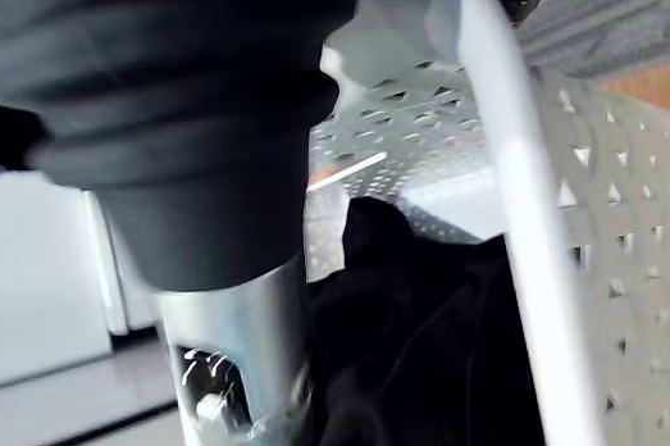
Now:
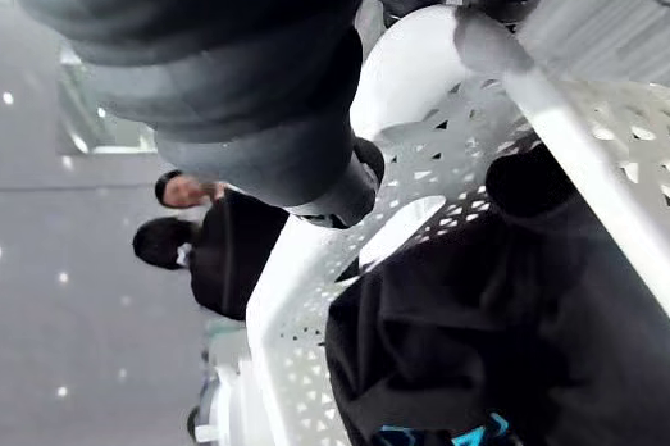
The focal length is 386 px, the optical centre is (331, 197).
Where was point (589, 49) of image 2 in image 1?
out of view
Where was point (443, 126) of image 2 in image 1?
moved
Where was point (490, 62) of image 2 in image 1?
moved
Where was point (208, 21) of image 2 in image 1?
on the gripper
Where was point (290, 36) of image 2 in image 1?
on the gripper
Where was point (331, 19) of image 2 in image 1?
on the gripper
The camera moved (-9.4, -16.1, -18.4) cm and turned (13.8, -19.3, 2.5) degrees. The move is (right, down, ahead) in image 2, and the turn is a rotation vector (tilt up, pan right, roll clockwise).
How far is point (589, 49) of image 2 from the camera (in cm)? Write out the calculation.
Match in image 1: out of view, so can't triangulate
Estimated depth ≈ 82.3 cm
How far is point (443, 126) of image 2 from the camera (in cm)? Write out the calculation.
Match in image 1: it moved, so can't triangulate
Estimated depth ≈ 13.1 cm
